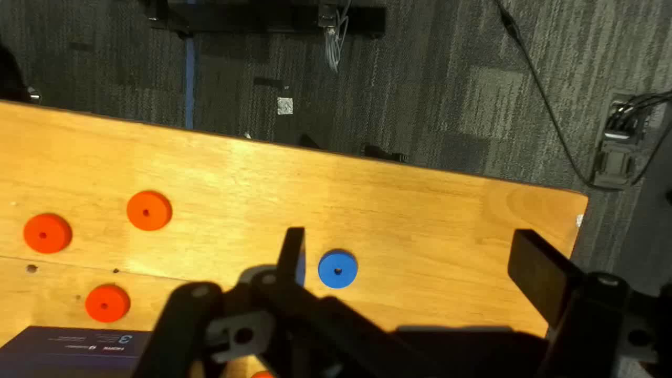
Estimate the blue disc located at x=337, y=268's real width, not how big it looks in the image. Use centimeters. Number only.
3.7
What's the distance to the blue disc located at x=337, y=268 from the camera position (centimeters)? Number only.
37.1
